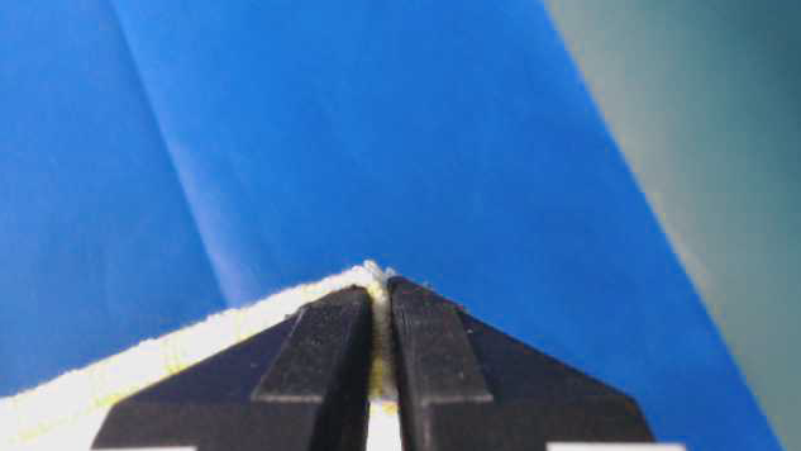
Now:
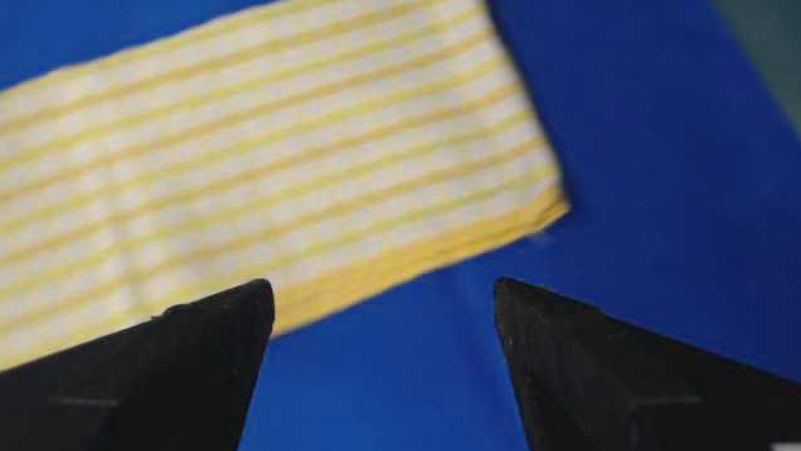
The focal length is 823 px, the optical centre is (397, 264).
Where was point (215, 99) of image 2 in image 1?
out of view
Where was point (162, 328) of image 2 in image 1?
on the gripper
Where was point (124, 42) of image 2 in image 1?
out of view
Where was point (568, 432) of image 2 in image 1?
on the gripper
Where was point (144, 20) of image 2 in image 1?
out of view
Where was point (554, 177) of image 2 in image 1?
hidden
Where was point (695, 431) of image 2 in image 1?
on the gripper
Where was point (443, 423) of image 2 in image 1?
out of view
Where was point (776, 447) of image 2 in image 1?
on the gripper
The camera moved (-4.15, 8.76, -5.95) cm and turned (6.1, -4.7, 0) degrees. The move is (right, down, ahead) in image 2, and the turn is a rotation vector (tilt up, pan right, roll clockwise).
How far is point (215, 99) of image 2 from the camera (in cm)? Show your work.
Same point in image 1: out of view, so can't triangulate
Depth ≈ 33.9 cm
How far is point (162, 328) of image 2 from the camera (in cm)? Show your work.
Same point in image 1: it moves with the camera, so can't triangulate
Depth ≈ 11.1 cm
